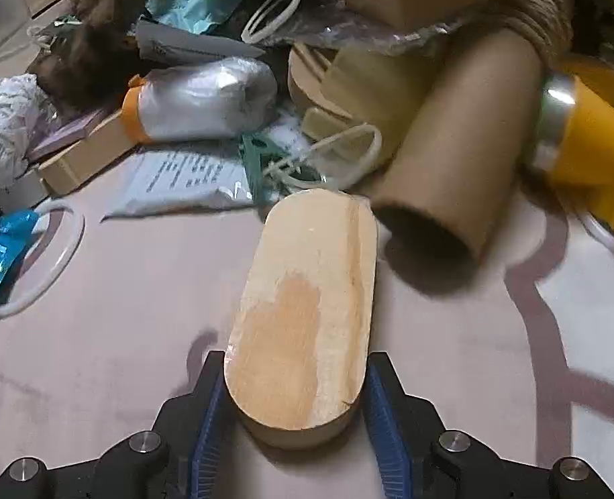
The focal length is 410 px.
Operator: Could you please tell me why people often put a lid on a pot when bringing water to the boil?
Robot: A lid keeps heat and steam in, so the water boils faster.
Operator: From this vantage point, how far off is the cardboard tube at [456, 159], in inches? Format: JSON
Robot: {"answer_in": 5}
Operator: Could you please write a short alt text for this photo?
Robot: A robot gripper reaches around a pale wooden block in front of a cluttered pile of household items.
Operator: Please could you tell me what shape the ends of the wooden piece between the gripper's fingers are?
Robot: The ends of the wooden piece are rounded.
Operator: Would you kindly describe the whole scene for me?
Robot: A gripper with two dark fingers is positioned around a pale, smooth piece of wood lying on a light pinkish surface with darker curved markings. Behind it is a jumble of items, including a brown cardboard tube, a clear container with an orange end, a printed packet and some pale cords. Something yellow with a shiny metallic band sits at the right edge.
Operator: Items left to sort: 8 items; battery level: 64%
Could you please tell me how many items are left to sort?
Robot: There are 8 items left to sort.
